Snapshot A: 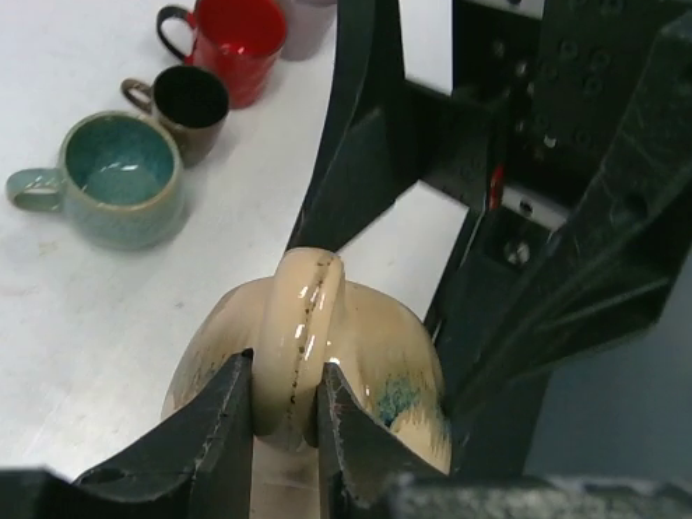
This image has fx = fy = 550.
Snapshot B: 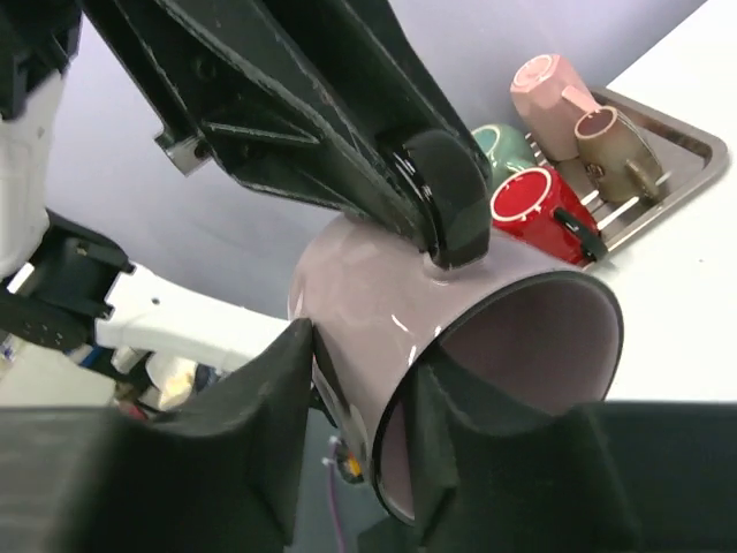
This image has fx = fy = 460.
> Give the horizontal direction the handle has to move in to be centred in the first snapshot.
Right.
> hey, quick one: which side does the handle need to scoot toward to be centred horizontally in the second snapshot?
Left.
